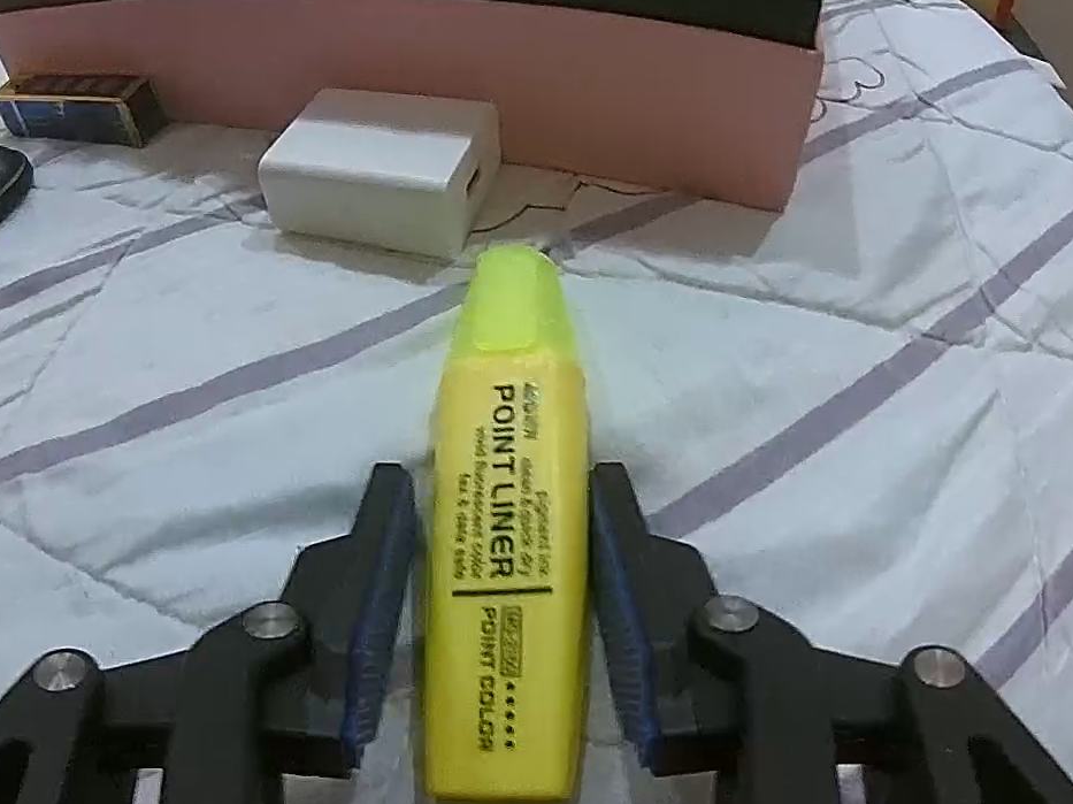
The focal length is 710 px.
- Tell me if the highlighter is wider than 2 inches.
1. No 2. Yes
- 1. No
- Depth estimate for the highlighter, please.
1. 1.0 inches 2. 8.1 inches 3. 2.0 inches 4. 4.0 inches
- 4. 4.0 inches
